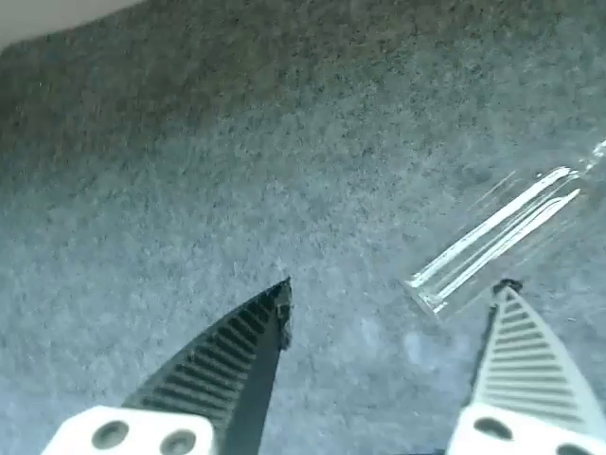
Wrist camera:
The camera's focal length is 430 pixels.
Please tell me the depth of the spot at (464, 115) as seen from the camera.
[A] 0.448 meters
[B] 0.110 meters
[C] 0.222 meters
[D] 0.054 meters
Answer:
[C] 0.222 meters
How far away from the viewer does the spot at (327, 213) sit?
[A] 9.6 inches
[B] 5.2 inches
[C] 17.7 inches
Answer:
[A] 9.6 inches
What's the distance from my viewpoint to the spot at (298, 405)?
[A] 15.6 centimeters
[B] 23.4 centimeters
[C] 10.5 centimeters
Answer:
[B] 23.4 centimeters
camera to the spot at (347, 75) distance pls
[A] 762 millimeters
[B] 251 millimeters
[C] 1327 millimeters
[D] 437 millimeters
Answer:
[B] 251 millimeters
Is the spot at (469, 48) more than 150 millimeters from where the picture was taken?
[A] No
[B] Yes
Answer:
[B] Yes
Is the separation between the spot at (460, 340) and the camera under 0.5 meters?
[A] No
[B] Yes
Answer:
[B] Yes
